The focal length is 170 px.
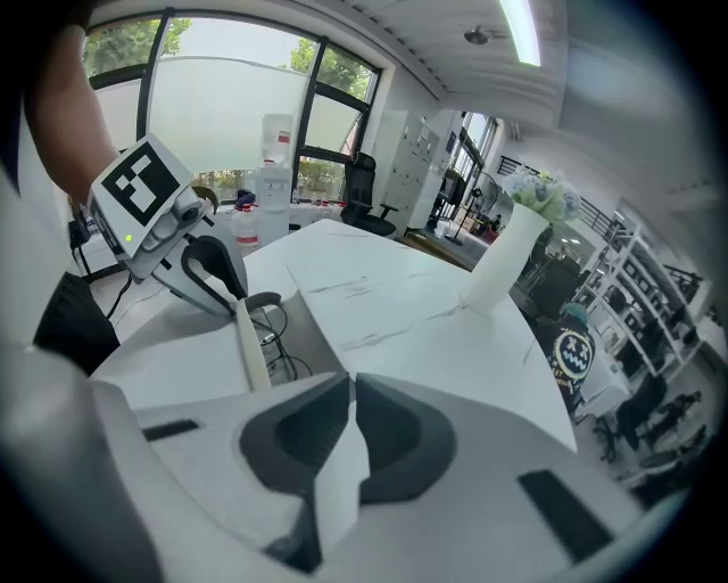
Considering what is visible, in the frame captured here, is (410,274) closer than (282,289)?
No

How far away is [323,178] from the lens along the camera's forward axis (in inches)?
90.77

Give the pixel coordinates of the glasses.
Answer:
(273,331)

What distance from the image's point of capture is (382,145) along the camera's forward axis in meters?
1.88

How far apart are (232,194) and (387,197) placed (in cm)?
206.7

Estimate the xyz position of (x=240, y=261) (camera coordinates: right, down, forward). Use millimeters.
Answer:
(-153, -37, 201)

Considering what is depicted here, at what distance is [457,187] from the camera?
3269mm

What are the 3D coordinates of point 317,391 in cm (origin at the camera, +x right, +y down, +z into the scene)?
(-2.0, 5.4, 8.2)

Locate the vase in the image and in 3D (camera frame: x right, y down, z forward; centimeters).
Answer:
(505,256), at (29.2, -6.4, 26.8)

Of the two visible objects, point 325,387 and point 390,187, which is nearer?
point 325,387

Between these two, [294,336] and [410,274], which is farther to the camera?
[410,274]

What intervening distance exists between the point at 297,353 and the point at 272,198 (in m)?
1.76

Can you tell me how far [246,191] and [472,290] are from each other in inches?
96.36

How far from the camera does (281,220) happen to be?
1.66 m

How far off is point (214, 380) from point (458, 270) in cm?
62.3

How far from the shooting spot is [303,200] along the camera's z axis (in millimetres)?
2240

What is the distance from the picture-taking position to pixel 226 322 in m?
0.18

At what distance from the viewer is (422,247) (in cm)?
282.4

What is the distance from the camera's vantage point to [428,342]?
0.785ft
